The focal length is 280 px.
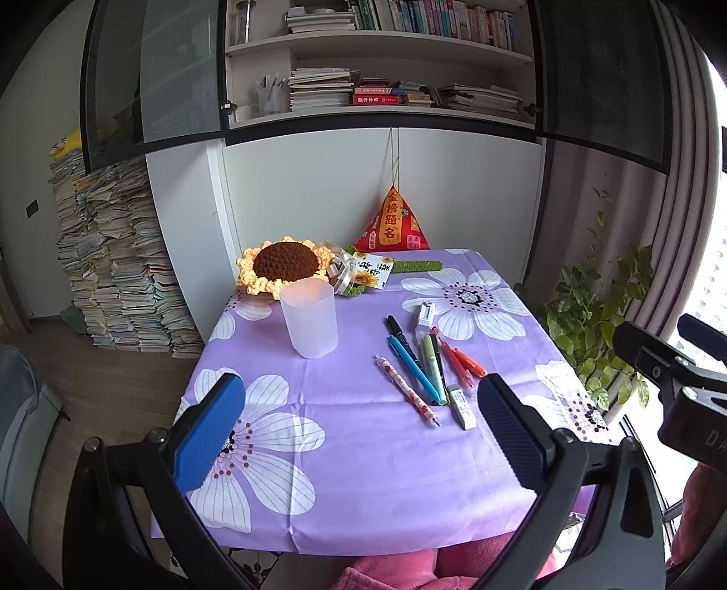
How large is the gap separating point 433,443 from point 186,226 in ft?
2.81

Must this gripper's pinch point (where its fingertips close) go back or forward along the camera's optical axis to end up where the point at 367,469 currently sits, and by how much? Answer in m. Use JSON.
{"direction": "forward", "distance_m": 0.122}

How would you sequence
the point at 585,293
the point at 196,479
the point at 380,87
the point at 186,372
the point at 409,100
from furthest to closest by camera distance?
the point at 186,372 → the point at 409,100 → the point at 380,87 → the point at 585,293 → the point at 196,479

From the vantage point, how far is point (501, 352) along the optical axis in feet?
1.26

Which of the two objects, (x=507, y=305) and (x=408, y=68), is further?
(x=408, y=68)

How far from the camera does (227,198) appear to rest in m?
0.74

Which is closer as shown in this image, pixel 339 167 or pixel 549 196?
pixel 339 167

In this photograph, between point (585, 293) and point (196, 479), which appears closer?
point (196, 479)

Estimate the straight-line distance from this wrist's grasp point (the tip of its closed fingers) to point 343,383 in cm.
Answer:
24.1

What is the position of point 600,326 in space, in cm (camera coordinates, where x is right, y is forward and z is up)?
(61.8, 53.3, -7.9)

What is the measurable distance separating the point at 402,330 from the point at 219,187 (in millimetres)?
670

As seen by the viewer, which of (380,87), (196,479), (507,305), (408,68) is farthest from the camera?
(408,68)

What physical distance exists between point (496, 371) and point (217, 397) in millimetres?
365

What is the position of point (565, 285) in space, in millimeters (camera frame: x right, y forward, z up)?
(534, 603, 30)

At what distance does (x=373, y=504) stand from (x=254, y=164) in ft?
2.73

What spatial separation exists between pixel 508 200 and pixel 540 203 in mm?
162

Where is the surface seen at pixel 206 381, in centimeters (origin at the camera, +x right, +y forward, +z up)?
(-23.3, 34.9, -12.5)

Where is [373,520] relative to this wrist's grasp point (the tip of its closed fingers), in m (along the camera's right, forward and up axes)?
(0.008, 0.073, -0.181)

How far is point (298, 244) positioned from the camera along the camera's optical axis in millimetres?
551

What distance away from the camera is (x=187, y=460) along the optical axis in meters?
0.06

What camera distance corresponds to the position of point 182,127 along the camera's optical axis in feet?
1.64

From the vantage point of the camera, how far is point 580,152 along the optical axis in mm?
616

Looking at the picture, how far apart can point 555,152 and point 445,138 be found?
45.7 centimetres

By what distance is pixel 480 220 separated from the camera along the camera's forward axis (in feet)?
2.83

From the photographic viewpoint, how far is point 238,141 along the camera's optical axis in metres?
0.68

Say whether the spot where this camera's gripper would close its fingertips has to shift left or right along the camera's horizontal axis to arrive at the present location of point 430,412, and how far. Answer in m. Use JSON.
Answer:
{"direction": "right", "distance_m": 0.077}

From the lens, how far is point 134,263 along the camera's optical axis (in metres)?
0.84
